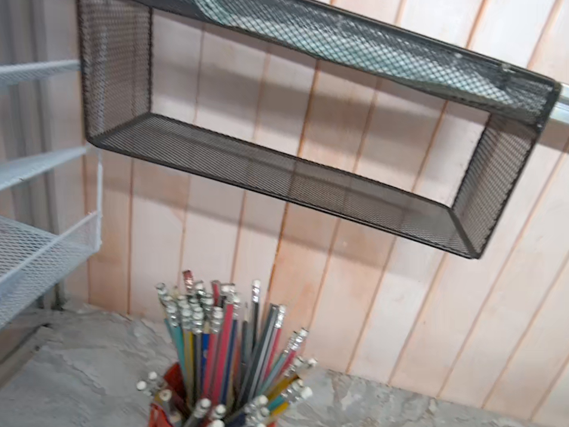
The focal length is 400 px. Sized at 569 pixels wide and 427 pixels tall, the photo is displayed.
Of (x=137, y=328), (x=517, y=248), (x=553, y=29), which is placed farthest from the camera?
(x=137, y=328)

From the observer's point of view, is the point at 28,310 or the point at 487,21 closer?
the point at 487,21

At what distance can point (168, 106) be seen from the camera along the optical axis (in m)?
0.48

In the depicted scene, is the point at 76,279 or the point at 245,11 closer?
the point at 245,11

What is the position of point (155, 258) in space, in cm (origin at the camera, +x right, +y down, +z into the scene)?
(-16.7, 6.0, 54.5)

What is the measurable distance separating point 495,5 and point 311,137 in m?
0.21

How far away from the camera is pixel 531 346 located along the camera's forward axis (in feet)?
1.66

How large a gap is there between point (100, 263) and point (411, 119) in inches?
16.92

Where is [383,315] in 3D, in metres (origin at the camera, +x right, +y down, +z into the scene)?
(0.135, 0.131, 0.523)

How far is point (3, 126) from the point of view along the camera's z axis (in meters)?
0.44

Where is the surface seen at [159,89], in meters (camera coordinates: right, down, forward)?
(-0.132, -0.119, 0.471)

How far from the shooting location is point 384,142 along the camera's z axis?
0.46m

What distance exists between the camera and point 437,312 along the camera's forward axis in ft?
1.67

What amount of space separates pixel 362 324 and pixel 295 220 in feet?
0.54

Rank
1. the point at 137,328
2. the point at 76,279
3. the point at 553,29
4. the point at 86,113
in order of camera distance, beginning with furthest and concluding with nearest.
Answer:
the point at 76,279
the point at 137,328
the point at 553,29
the point at 86,113

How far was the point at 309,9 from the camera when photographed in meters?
0.29

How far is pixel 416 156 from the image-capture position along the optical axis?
1.497 ft

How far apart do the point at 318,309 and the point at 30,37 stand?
1.348 ft

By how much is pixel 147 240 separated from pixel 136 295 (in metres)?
0.08

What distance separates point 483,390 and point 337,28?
19.76 inches

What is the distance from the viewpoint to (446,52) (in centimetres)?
27.6

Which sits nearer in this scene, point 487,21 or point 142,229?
point 487,21

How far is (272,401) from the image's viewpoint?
0.968 ft
